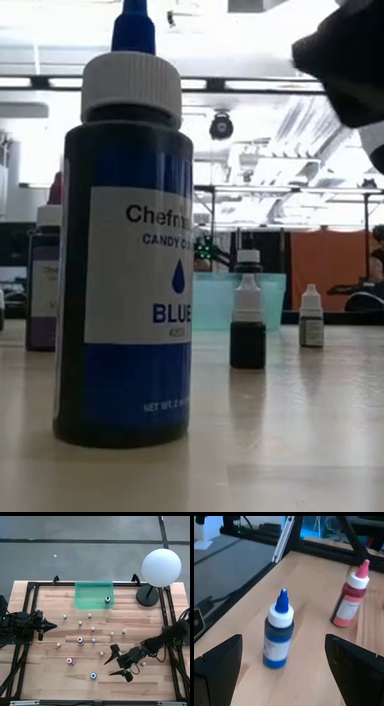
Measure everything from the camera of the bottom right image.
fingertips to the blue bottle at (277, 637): 87 mm
